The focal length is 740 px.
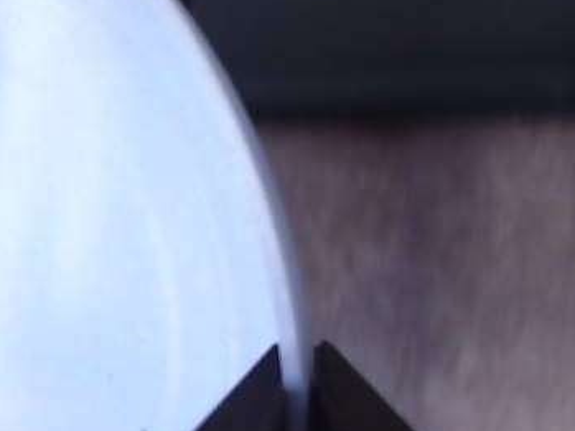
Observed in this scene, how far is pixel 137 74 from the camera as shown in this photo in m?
0.139

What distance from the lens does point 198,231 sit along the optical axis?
0.453 ft

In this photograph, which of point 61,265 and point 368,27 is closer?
point 61,265

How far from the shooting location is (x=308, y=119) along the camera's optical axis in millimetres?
256

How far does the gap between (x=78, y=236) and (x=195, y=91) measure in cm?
4.8

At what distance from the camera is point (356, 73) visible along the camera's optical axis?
241mm

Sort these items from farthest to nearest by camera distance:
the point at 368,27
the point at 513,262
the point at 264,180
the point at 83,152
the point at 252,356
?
the point at 368,27
the point at 513,262
the point at 83,152
the point at 252,356
the point at 264,180

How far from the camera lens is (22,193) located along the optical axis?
0.166m

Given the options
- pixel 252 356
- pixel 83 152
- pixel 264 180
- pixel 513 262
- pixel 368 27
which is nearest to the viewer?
pixel 264 180

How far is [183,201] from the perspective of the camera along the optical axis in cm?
13.9

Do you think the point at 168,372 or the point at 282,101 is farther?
the point at 282,101

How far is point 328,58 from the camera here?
0.248 metres

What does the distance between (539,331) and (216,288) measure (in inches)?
4.09

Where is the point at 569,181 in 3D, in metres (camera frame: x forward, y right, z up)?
(0.201, 0.076, 0.009)

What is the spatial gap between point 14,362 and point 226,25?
15.5 cm

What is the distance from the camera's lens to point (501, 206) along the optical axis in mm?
211

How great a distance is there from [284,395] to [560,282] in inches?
4.75

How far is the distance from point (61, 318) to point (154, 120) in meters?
0.052

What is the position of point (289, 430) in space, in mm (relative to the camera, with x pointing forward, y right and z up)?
(102, 0, -29)

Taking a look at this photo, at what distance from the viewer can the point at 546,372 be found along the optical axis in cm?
19.8

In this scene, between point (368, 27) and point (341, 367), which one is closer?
point (341, 367)

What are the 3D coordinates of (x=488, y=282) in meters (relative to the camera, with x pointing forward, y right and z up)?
(0.211, 0.057, -0.019)

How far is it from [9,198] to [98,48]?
45 mm
